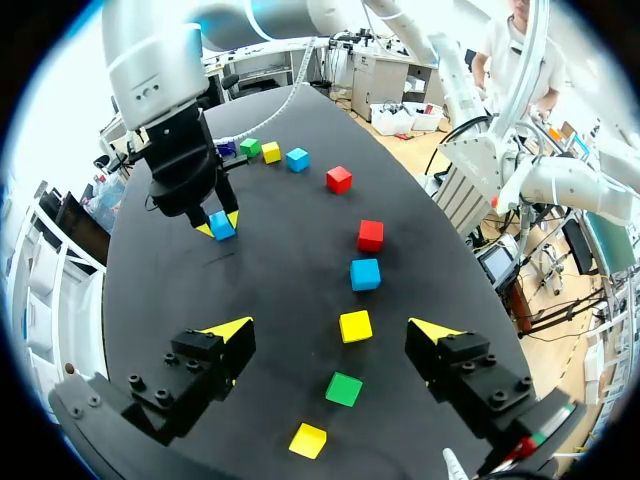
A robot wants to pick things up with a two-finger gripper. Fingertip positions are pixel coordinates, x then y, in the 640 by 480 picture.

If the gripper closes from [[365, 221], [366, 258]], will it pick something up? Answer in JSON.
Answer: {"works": true}

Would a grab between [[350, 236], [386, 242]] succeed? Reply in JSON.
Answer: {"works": true}

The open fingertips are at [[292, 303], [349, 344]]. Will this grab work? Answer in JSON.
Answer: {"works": false, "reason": "finger_hits_object"}

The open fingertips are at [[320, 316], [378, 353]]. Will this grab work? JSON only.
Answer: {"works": true}

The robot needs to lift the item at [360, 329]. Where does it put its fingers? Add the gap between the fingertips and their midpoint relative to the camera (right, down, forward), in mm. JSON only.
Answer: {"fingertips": [[331, 332], [374, 323]], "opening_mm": 52, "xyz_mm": [28, 98, 233]}

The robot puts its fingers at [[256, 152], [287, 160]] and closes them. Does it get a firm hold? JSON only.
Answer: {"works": false, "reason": "blocked"}

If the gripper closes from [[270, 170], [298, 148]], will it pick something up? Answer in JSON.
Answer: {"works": false, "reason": "slips"}

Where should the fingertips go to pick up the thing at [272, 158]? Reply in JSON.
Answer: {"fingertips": [[259, 160], [284, 152]]}

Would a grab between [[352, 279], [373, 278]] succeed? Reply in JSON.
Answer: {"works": false, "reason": "too_narrow"}

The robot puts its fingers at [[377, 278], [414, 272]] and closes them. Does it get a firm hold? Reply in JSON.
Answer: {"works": false, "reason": "finger_hits_object"}

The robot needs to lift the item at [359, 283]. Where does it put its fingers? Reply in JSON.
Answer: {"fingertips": [[342, 280], [383, 276]]}

